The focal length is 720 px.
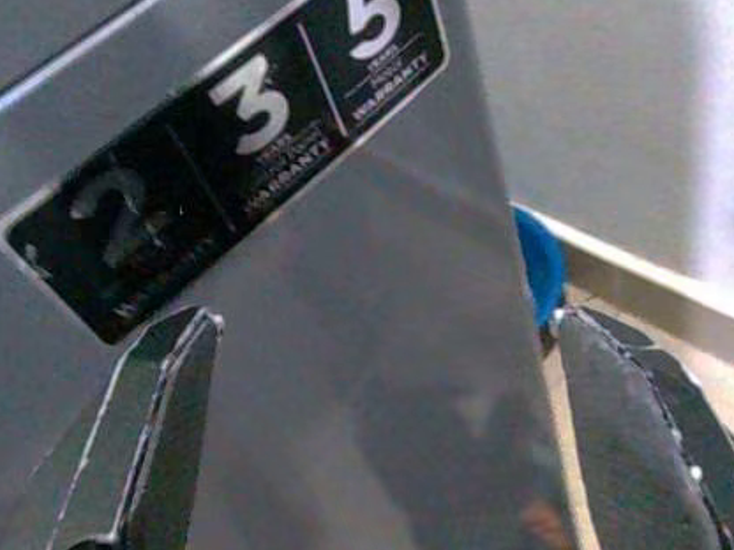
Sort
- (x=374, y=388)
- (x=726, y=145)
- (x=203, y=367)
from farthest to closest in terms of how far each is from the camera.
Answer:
(x=726, y=145) > (x=374, y=388) > (x=203, y=367)

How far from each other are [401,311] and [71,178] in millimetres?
142

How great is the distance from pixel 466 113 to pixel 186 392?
18.3cm

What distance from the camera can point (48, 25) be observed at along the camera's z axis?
0.15m

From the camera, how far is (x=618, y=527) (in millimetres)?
94

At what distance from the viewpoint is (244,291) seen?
0.21 m

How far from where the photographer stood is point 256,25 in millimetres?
180

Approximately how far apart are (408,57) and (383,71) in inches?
0.40

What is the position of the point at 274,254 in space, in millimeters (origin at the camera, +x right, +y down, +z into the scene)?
(-28, -6, 217)

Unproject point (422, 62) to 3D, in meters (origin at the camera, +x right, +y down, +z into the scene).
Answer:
(0.017, -0.067, 0.223)

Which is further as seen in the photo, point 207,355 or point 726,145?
point 726,145

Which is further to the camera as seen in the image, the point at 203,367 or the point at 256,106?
the point at 256,106

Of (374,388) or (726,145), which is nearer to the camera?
(374,388)

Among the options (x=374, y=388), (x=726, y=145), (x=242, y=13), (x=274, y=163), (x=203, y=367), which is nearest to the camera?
(x=203, y=367)

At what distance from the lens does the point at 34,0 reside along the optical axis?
145 millimetres

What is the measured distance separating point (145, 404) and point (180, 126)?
4.43 inches

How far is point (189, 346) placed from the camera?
0.09 metres

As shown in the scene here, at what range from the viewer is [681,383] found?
8.5 centimetres

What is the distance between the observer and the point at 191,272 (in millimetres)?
199

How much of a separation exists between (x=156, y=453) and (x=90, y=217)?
0.11 metres

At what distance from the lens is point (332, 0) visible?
0.627ft

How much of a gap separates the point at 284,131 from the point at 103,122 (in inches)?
2.06

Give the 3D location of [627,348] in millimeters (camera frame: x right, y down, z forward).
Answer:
(33, 9, 92)
